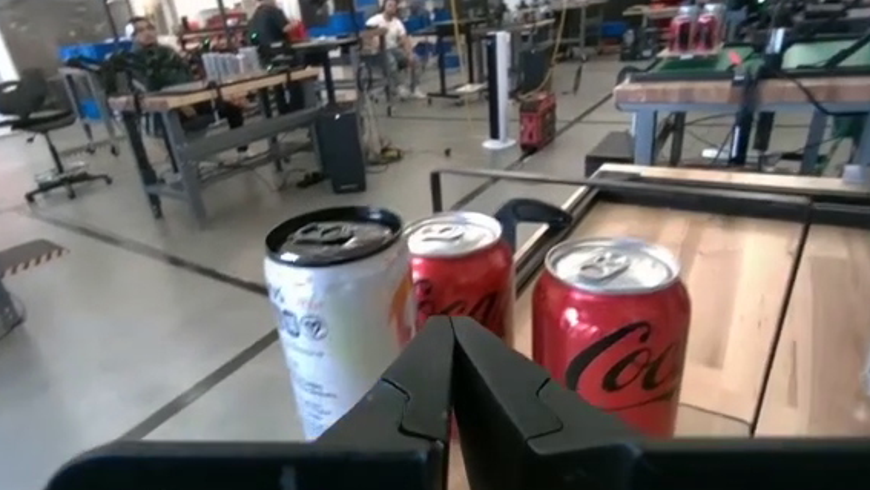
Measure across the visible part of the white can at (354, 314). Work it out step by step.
Real size ≈ 5.2 cm
Edges: (278, 333), (411, 301)
Size in pixels = √((411 - 278)² + (333 - 301)²) = 137 px
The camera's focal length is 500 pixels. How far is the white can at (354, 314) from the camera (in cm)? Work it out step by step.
Depth = focal length · real size / size in pixels = 500 · 5.2 / 137 = 19.0 cm
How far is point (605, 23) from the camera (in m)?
6.430
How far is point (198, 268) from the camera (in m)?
2.753
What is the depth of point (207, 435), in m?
1.580
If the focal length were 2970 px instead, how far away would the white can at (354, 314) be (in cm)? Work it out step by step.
Depth = focal length · real size / size in pixels = 2970 · 5.2 / 137 = 112.7 cm
